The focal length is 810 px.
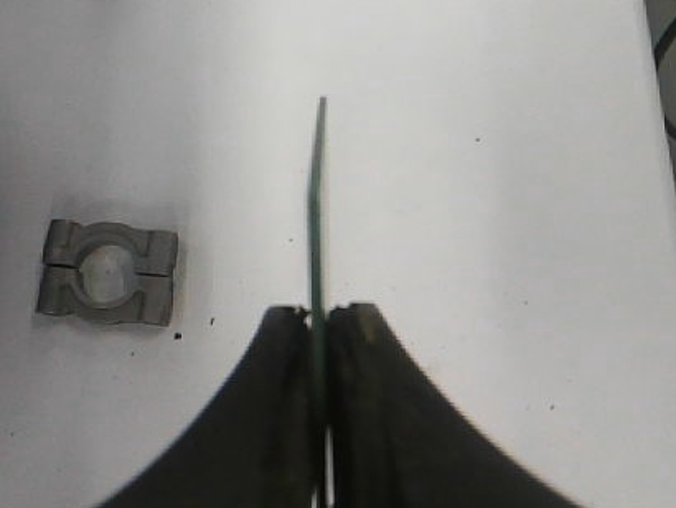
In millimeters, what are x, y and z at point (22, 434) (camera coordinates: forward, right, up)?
(321, -123, -69)

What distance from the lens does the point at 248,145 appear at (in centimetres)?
34.7

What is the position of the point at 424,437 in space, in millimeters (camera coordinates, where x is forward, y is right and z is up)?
(80, 8, -18)

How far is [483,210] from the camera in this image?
0.343 metres

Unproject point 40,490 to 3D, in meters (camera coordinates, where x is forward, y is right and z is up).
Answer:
(0.317, -0.113, -0.089)

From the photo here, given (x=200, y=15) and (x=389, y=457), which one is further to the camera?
(x=200, y=15)

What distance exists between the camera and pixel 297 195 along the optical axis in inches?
13.49

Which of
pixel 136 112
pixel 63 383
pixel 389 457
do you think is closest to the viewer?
pixel 389 457

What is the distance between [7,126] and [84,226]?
0.063 metres

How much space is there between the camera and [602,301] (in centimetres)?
33.6

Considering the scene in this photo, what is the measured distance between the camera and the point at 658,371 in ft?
1.085

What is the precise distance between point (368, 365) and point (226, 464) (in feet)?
0.084

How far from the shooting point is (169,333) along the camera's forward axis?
1.081 feet

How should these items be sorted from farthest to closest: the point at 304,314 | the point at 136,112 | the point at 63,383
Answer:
the point at 136,112, the point at 63,383, the point at 304,314

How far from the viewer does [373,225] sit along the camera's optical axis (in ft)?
1.118

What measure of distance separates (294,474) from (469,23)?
0.311 m

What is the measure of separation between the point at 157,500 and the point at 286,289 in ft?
0.874

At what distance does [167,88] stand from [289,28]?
0.201 feet

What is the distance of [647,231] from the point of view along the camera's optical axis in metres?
0.342

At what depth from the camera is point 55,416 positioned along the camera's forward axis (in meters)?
0.323

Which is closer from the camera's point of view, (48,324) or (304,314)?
(304,314)

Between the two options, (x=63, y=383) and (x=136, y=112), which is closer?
(x=63, y=383)

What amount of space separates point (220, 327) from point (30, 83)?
0.138m
